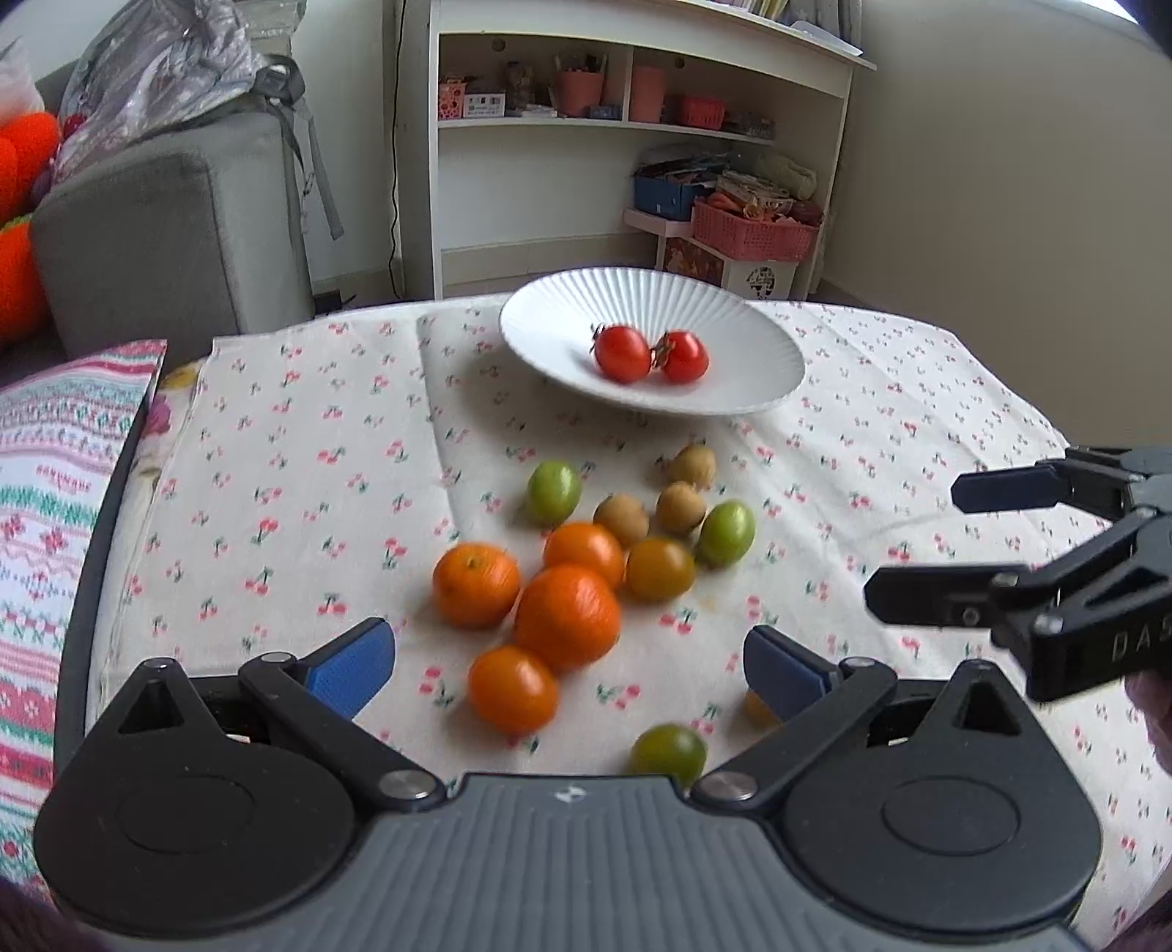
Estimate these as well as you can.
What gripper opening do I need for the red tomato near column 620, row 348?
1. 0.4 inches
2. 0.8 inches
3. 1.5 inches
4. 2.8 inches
3.
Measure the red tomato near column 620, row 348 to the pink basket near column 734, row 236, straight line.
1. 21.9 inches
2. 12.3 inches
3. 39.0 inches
3.
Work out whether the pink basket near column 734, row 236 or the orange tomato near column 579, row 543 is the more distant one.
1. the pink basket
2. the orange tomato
1.
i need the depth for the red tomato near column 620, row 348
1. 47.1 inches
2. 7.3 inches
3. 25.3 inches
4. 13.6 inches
4.
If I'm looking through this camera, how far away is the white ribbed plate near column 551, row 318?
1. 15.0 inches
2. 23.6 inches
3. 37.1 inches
1.
